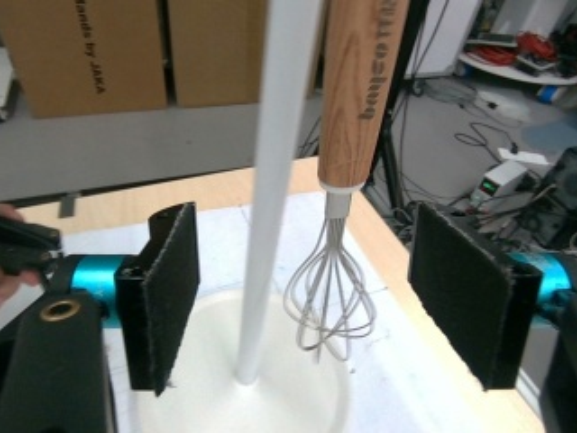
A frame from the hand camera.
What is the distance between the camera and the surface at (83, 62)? Around 1.684 m
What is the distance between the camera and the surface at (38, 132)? Around 1.727 m
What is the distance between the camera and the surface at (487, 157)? Around 1.913 m
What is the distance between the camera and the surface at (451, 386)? Around 0.412 m
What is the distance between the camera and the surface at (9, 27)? Around 1.501 m
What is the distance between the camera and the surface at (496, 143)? Around 2.001 m
